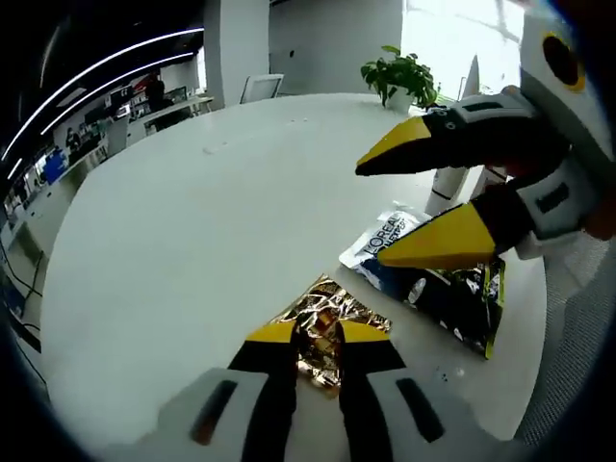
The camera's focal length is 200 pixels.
Q: Estimate, in the real 3D scene, the distance from the white counter @ x=192, y=221 to the crinkled gold foil sachet @ x=327, y=313.
A: 169 mm
Q: Tell me if the potted plant @ x=399, y=77 is farther away than the crinkled gold foil sachet @ x=327, y=313.
A: yes
Q: From the camera's viewpoint, is the dark flat packet @ x=433, y=289 closer in than the white counter @ x=192, y=221?
A: yes
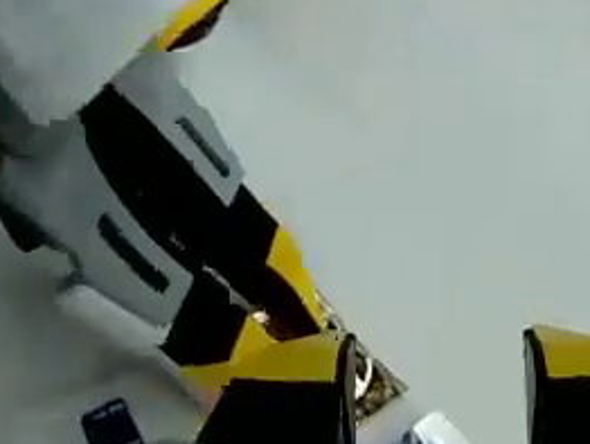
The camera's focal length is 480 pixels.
Q: Estimate, in the real 3D scene, the distance from pixel x=548, y=10 to pixel x=453, y=174.
A: 511 mm
Q: Tell me if pixel x=453, y=174 is farther away than pixel x=282, y=16.
A: no
Q: From the camera's viewpoint, is pixel x=172, y=278 closer in than pixel x=75, y=217?
A: no
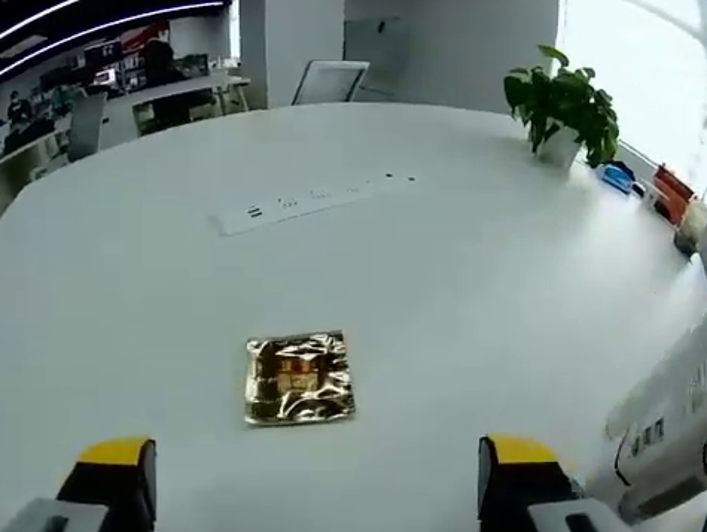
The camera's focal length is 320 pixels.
Q: Estimate, in the real 3D scene, the distance from the gold foil sachet @ x=301, y=379 to pixel x=177, y=121.
A: 3424 mm
Q: Tell me if the gold foil sachet @ x=301, y=379 is farther away than pixel x=177, y=121.
A: no
Q: From the camera's viewpoint, is pixel x=494, y=488 closer in than pixel x=502, y=137?
A: yes
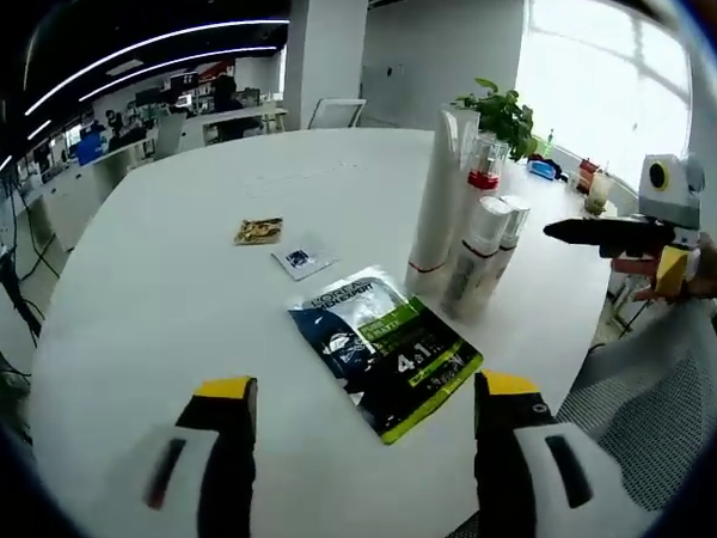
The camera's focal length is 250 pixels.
Q: Estimate, in the real 3D scene, the distance from the bottles @ x=473, y=245 to pixel x=522, y=451.
A: 169 mm
Q: Tell me if the bottles @ x=473, y=245 is farther away than pixel x=283, y=283.
A: no
Q: From the camera's viewpoint, is pixel x=339, y=281 closer in than pixel x=420, y=194?
A: yes
